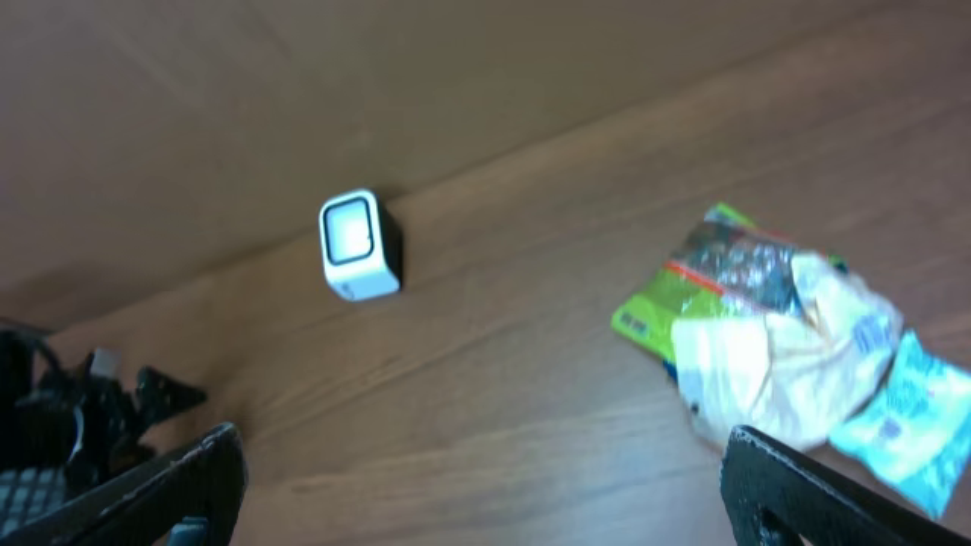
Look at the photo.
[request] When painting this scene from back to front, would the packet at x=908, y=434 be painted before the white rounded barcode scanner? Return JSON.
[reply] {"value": "no"}
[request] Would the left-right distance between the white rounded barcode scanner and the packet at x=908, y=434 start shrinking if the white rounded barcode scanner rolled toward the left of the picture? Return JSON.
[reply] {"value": "no"}
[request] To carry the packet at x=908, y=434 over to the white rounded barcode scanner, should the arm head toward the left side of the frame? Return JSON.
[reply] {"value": "yes"}
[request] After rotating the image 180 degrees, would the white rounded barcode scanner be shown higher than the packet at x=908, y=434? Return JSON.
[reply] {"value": "no"}
